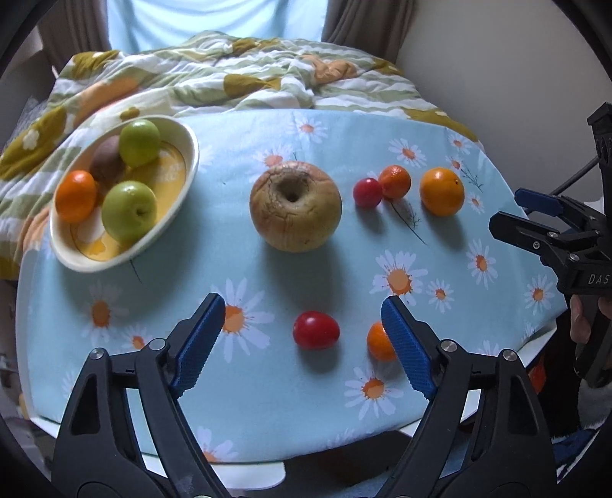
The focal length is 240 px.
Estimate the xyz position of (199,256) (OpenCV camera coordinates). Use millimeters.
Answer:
(-92, 20, 191)

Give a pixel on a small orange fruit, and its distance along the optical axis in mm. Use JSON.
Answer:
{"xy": [377, 343], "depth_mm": 157}

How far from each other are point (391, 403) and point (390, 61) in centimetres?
153.2

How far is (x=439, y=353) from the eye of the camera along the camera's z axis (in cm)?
6.8

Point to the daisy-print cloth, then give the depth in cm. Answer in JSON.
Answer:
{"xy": [268, 383], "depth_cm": 15.3}

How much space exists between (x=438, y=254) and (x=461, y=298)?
0.057m

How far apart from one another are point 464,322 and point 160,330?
0.290m

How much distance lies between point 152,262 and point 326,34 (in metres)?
1.480

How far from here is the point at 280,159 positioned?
25.5 cm

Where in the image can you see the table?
[245, 469]

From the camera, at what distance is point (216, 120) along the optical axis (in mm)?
275

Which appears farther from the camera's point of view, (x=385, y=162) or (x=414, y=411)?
(x=385, y=162)

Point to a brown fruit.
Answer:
(105, 161)

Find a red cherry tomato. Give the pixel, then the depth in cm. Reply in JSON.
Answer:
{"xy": [316, 330], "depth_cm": 15.5}

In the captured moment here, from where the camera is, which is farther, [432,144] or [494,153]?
[494,153]

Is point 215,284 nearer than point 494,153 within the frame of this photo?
Yes

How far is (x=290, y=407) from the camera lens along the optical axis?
0.476 feet

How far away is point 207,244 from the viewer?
0.197 m

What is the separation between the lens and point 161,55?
0.548 meters

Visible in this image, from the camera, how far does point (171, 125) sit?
0.717 feet

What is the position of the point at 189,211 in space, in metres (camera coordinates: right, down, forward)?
(-0.112, -0.022, 0.209)

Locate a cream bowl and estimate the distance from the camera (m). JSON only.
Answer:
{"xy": [184, 195], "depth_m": 0.176}

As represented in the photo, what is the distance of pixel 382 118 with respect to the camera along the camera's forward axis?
1.086 ft
